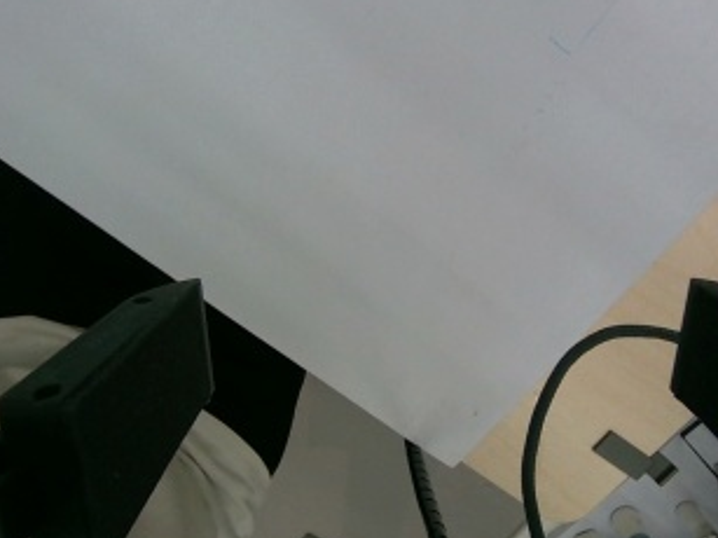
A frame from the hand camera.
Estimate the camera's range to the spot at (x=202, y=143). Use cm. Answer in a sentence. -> From the viewpoint of this photo, the spot at (x=202, y=143) is 32.4 cm away.
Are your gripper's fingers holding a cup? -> No, there is no cup between my gripper's fingers.
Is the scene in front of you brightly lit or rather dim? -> The scene is rather dim, with the large sheet looking greyish.
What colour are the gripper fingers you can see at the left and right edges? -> The gripper fingers are black.
